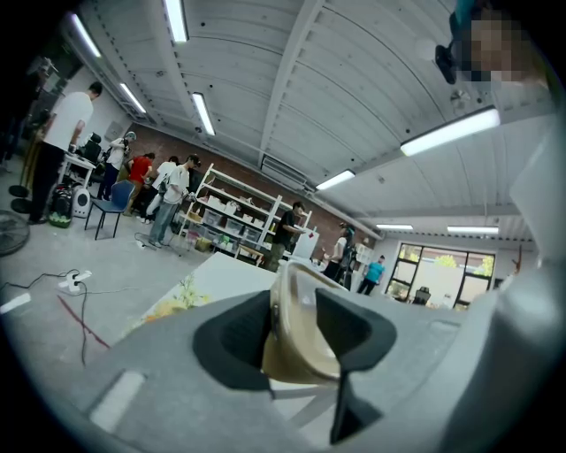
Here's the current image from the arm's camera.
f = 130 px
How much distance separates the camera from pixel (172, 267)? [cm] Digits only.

148.3

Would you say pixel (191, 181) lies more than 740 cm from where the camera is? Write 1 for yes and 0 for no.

0

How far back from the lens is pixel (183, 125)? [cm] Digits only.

271.1

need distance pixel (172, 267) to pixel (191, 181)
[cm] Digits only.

264.9

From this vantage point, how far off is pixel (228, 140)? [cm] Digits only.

310.4

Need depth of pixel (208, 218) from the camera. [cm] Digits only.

283.7

